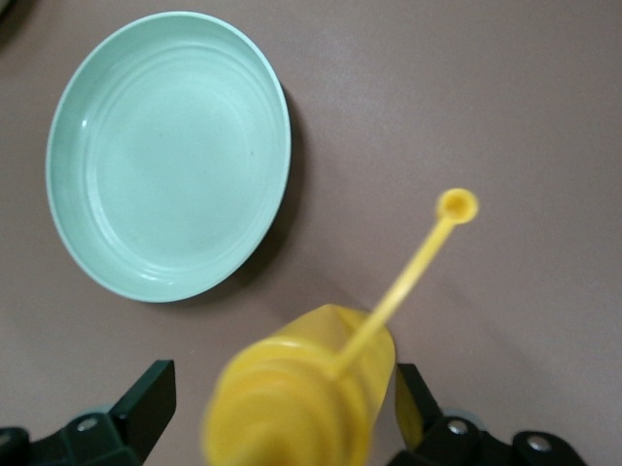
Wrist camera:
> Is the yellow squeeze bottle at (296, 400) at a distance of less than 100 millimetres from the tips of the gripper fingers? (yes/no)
Yes
